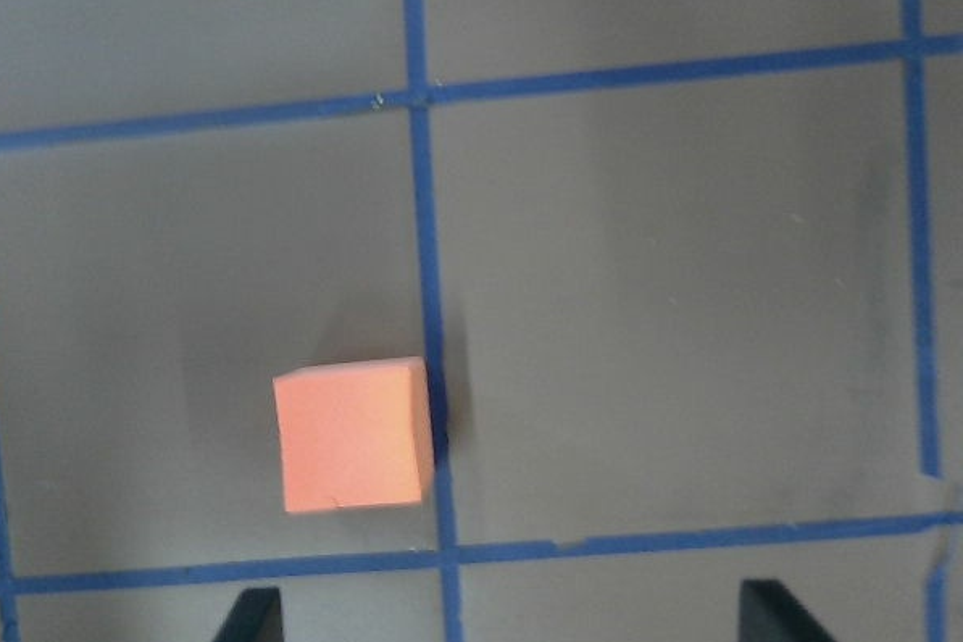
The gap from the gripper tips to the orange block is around 0.173 meters.
